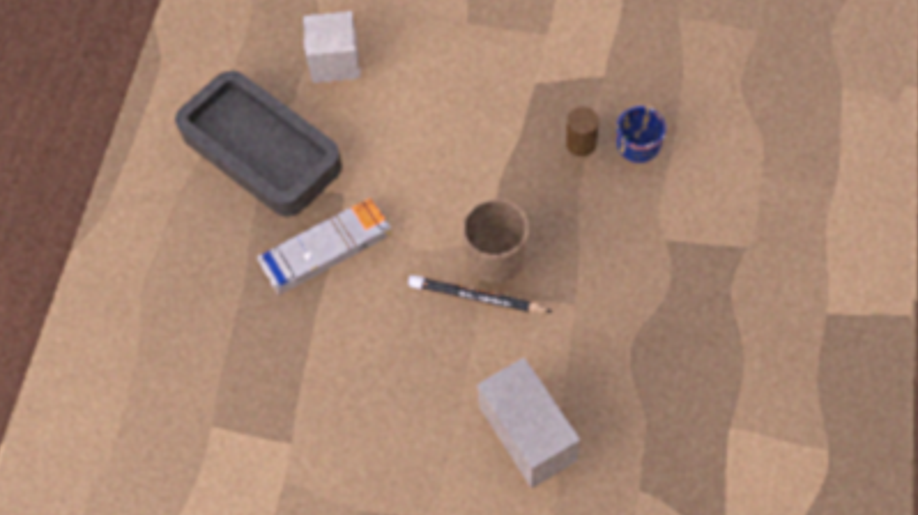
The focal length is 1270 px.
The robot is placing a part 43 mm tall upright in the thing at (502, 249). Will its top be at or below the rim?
No.
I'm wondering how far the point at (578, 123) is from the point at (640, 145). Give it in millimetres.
About 43 mm.
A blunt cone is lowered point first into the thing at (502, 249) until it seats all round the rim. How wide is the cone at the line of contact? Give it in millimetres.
About 37 mm.
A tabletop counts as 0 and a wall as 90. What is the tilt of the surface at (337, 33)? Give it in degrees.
About 0 deg.
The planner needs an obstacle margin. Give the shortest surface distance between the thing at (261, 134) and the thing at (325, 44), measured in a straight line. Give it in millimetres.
About 32 mm.
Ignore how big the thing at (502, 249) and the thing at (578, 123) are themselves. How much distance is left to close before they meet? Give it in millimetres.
About 71 mm.
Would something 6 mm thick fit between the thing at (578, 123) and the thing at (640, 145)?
Yes.
